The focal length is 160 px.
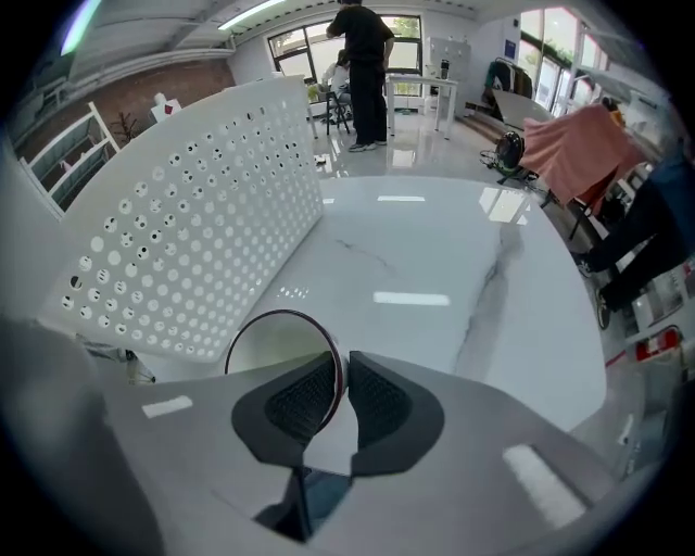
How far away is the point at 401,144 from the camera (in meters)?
1.514

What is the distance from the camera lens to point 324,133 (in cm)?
214.0

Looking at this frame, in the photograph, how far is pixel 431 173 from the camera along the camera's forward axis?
1133mm

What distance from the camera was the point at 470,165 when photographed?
3.885 ft

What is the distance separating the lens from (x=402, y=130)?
1840 mm

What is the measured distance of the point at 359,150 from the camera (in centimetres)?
150.1

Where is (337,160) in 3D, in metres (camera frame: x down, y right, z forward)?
(-1.102, -0.072, 1.423)

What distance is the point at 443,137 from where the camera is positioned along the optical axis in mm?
1637

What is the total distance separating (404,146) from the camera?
4.885 ft

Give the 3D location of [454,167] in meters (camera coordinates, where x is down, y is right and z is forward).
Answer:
(-0.946, 0.984, 1.168)
